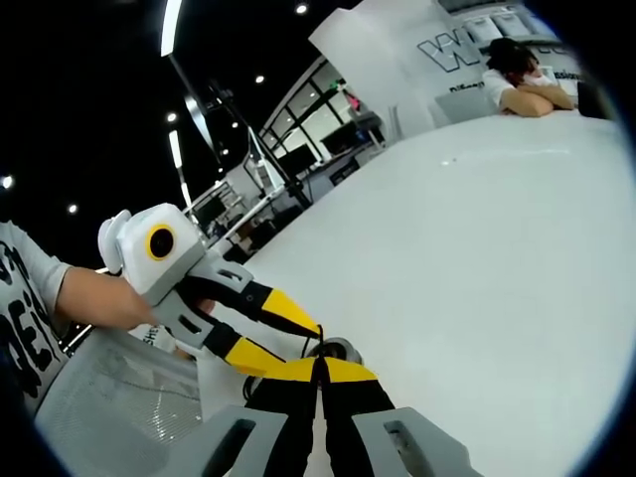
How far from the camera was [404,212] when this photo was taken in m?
0.290

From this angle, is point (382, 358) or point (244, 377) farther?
point (244, 377)

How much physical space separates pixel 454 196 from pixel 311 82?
11.144ft

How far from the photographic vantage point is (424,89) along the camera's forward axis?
1.150m

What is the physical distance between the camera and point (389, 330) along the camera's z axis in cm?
14.9

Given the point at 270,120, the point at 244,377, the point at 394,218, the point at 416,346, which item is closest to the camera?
the point at 416,346

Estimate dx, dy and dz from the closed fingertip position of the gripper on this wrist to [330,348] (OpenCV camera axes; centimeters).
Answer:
(0.3, 0.8, 1.4)

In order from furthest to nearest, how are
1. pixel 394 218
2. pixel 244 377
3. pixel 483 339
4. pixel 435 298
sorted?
pixel 394 218 > pixel 244 377 > pixel 435 298 > pixel 483 339

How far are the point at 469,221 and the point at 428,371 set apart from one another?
168 mm

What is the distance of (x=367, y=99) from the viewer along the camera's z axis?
164.7 centimetres

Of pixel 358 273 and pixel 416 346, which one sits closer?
pixel 416 346

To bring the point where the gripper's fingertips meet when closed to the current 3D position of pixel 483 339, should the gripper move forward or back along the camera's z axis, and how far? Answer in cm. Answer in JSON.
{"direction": "back", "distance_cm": 3.1}

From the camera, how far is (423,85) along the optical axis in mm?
1128

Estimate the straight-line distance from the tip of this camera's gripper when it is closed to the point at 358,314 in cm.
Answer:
6.4

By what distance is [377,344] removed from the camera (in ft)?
0.473

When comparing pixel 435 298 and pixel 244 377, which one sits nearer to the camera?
pixel 435 298

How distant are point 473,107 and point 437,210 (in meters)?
1.511

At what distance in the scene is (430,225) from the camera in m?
0.227

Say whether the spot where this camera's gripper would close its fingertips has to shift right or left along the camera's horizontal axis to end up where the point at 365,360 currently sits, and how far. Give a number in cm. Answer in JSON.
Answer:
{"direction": "right", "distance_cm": 2.9}

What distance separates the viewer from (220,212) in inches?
114.89

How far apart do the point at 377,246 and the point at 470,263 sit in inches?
4.95

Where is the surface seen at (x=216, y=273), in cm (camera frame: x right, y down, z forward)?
(-8.5, 1.8, 15.6)

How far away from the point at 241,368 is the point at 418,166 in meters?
0.510

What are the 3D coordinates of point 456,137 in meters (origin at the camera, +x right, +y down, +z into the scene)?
(0.427, -0.358, 0.485)

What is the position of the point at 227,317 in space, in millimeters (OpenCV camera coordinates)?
(-169, 119, 341)

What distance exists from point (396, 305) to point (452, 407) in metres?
0.100

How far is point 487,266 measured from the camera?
13.3cm
